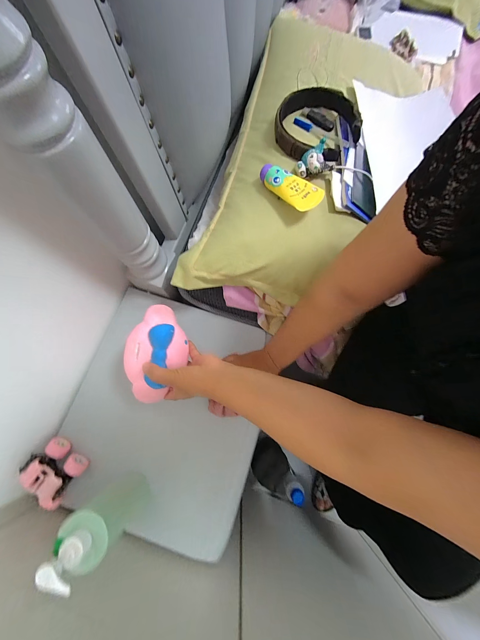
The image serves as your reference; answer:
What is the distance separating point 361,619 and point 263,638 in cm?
24.8

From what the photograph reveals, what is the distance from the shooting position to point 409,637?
1.478ft

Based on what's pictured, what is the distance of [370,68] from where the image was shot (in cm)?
55.1

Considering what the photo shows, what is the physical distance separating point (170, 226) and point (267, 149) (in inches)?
9.54

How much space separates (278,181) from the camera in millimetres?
377

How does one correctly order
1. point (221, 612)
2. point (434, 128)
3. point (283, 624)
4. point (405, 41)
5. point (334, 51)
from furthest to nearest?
point (405, 41)
point (434, 128)
point (334, 51)
point (283, 624)
point (221, 612)

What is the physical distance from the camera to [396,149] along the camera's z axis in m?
0.59

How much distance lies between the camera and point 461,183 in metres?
0.18

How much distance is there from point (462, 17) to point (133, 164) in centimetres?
113.8

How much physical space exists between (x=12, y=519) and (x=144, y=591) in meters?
0.25

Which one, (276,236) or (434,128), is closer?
(276,236)

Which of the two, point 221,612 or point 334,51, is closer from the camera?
point 221,612

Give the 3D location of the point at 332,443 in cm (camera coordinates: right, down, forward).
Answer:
(9.9, 13.2, 25.1)

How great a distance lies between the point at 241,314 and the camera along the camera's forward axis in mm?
535

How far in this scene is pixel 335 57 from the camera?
494 millimetres

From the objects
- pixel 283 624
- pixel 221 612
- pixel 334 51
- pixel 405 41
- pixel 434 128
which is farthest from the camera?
pixel 405 41

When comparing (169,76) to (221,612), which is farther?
(169,76)

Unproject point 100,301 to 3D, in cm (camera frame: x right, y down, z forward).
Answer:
(-28.8, -3.9, 48.0)

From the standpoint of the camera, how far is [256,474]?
30.59 inches

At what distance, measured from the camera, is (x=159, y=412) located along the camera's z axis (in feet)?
1.70

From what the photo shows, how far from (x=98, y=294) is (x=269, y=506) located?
2.718 ft

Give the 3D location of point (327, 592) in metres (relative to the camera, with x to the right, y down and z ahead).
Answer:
(0.191, 0.595, 0.508)

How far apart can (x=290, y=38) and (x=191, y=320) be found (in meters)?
0.67
